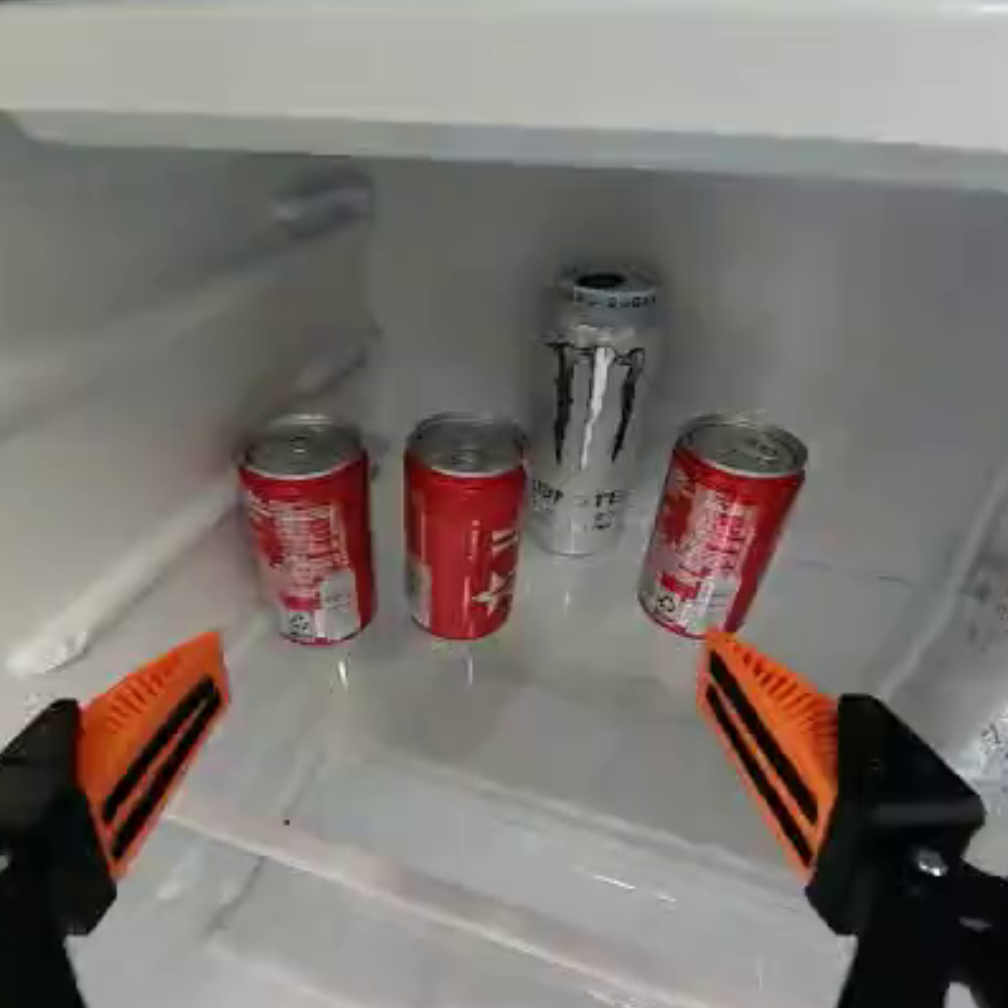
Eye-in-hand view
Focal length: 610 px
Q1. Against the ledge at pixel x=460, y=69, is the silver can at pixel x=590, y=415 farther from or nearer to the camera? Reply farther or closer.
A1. farther

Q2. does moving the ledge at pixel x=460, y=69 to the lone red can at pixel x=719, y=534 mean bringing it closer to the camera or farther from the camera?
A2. farther

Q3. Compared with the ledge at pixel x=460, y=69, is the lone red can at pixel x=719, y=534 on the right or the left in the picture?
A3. right

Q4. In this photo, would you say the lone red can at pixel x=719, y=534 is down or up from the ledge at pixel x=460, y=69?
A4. down

